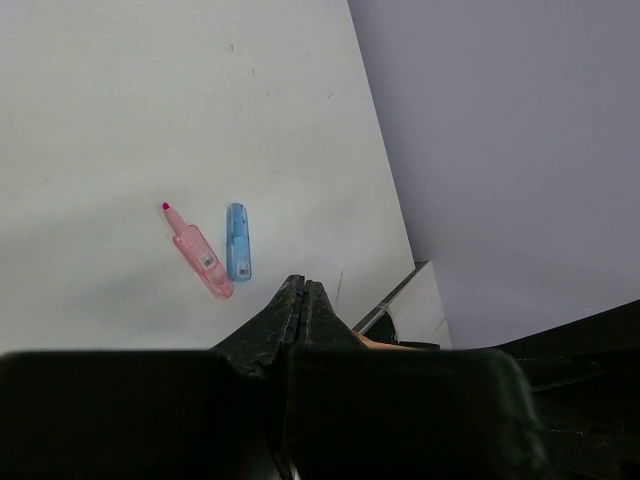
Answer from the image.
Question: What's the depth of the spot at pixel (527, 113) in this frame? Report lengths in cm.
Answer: about 59.0 cm

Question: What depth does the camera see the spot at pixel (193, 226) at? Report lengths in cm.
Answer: about 38.1 cm

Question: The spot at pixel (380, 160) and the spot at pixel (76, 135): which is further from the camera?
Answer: the spot at pixel (380, 160)

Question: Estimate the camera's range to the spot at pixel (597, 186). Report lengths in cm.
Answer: about 57.1 cm

